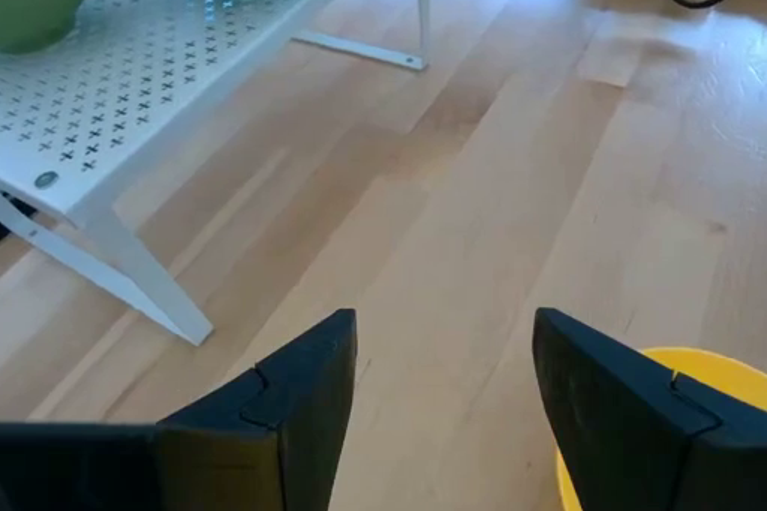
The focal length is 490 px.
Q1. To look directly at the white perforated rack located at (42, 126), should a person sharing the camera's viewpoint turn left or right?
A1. left

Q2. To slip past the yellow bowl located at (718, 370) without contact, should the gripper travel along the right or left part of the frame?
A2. left

